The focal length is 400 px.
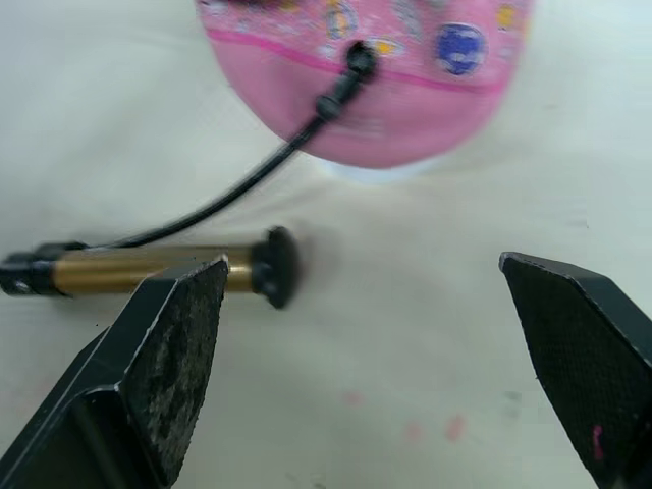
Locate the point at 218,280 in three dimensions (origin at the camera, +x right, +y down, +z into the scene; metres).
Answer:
(-0.026, 0.010, 0.095)

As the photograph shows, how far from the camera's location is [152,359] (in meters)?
0.062

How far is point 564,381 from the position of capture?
3.04 inches

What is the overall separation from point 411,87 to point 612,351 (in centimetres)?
16.9

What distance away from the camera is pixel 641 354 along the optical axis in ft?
0.193

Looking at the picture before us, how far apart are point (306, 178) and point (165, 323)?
216mm

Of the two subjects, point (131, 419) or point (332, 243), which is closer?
point (131, 419)

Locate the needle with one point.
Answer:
(351, 68)

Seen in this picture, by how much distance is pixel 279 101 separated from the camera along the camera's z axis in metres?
0.212

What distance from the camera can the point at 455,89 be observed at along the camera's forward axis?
7.65 inches

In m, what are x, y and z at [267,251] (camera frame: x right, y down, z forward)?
(-0.032, 0.006, 0.218)

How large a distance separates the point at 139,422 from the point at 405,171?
9.22 inches

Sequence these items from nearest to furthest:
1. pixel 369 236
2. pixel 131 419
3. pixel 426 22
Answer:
pixel 131 419, pixel 426 22, pixel 369 236

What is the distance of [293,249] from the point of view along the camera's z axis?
0.249 m

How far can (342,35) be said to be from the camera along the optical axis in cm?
20.5

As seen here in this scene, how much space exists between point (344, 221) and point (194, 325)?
0.183m

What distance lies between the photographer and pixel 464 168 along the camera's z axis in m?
0.260

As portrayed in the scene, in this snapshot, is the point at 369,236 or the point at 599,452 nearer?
the point at 599,452
